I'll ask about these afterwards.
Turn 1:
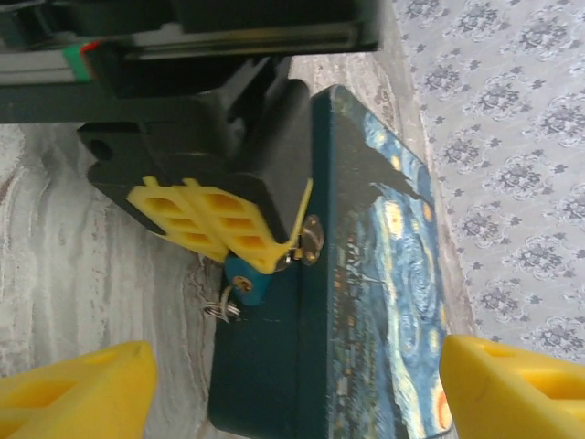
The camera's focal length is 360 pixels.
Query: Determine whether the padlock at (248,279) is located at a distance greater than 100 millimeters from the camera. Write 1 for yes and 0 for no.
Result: 1
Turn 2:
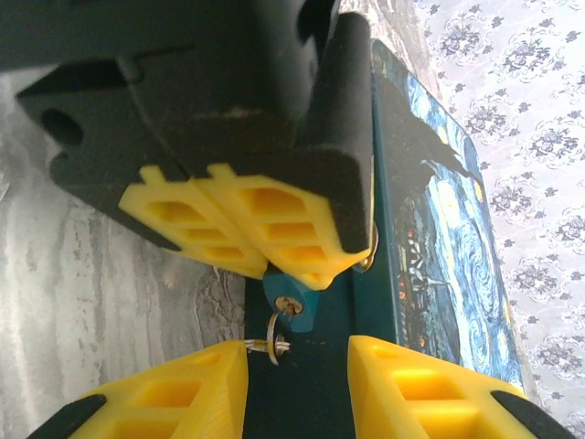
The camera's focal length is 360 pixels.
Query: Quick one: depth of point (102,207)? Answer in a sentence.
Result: It's 67 millimeters away.
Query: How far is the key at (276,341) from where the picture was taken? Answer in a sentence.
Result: I'd say 119 millimeters.
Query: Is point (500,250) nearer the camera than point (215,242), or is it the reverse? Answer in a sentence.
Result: I'd say point (215,242).
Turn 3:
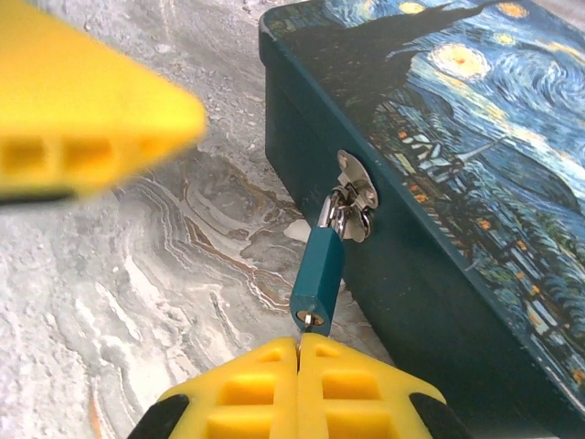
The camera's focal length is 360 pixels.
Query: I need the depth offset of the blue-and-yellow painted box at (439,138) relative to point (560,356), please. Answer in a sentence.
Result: Depth difference is 34 millimeters.
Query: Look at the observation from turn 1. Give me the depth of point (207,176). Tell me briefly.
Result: Looks like 86 millimeters.
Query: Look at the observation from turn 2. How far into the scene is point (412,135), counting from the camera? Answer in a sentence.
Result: Point (412,135) sits about 149 millimeters away.
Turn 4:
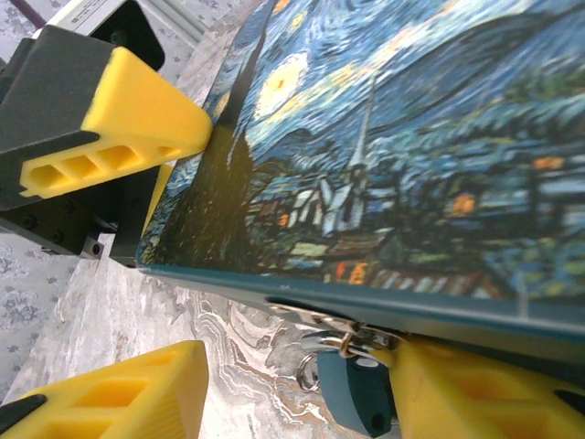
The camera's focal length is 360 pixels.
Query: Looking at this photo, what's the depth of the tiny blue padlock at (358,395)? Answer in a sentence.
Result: I'd say 98 millimeters.
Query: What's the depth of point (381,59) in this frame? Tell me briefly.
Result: 73 millimeters, roughly.
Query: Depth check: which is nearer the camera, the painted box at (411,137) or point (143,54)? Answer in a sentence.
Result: The painted box at (411,137) is closest.
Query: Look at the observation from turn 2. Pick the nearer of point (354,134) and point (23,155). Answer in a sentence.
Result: It's point (354,134).
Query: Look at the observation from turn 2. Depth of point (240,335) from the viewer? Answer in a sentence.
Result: It's 154 millimeters away.
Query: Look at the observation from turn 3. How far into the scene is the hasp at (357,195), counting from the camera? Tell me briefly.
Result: About 118 millimeters.
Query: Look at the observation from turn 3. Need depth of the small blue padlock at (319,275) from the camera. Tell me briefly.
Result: Maybe 101 millimeters.
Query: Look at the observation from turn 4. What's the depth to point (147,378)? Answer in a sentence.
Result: I'd say 71 millimeters.
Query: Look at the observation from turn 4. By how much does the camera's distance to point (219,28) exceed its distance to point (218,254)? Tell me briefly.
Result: Around 491 millimeters, I think.
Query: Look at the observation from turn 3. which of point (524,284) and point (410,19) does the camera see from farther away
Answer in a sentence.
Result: Point (410,19) is further away.
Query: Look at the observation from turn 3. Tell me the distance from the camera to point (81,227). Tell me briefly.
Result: Estimated at 169 millimeters.
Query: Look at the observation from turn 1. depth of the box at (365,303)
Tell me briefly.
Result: Roughly 161 millimeters from the viewpoint.
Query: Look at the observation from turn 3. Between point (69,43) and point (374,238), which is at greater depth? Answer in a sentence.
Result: Point (374,238) is further away.
